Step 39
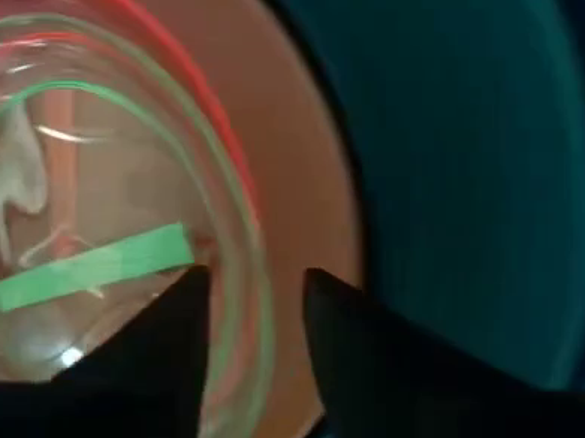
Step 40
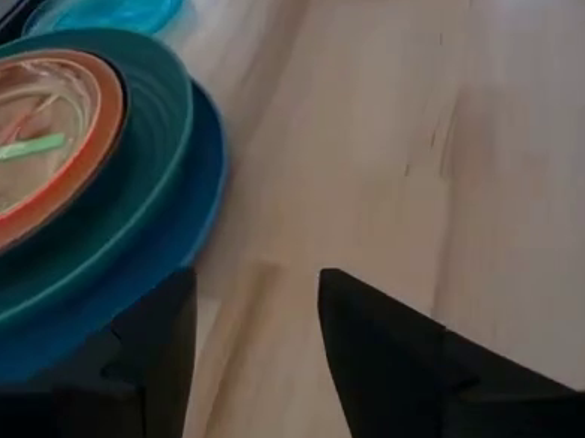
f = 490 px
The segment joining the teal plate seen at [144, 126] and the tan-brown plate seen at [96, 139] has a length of 31 millimeters.
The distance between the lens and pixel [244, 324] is 227 millimeters.
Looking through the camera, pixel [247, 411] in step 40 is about 203 millimeters away.
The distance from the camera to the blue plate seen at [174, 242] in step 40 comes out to 235 millimeters.
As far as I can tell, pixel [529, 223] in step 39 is 121 millimeters from the camera.
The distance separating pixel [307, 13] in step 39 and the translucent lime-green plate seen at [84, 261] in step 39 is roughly 104 millimeters.
